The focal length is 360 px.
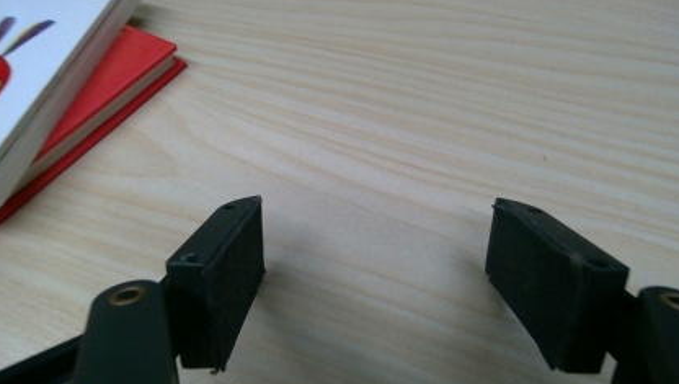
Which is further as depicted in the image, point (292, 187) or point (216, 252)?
point (292, 187)

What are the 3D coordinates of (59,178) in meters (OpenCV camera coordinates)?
(-0.101, -0.005, 0.127)

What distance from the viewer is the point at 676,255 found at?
10.7cm

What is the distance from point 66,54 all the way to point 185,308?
0.392 ft

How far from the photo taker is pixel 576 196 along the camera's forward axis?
11.8cm

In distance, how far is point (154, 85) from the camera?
0.148 meters

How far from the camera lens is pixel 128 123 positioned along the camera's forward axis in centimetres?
14.0

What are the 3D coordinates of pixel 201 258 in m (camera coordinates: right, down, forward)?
(-0.024, 0.012, 0.062)

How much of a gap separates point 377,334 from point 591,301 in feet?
0.175

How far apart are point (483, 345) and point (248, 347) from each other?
6.4 cm

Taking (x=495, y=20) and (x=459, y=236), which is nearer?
(x=459, y=236)

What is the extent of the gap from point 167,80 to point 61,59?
0.036m

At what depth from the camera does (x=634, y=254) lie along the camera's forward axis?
0.352 ft

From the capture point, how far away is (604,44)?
15.8 centimetres

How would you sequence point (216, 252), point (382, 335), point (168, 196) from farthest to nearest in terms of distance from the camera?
point (168, 196)
point (382, 335)
point (216, 252)

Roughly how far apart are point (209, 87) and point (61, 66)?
5.0cm

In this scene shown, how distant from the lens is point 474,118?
0.138 meters

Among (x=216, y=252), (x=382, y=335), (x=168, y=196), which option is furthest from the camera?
(x=168, y=196)

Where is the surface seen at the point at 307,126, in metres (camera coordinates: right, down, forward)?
(-0.012, -0.025, 0.137)

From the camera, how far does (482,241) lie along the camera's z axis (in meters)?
0.111

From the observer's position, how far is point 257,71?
155 millimetres
